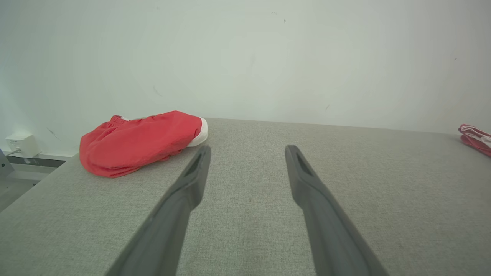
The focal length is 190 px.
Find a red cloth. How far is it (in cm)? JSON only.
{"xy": [125, 145], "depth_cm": 28.0}
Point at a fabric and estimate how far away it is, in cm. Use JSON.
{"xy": [406, 179], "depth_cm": 29.3}
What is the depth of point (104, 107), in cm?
65.5
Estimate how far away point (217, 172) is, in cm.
28.6
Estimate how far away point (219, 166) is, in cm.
29.9
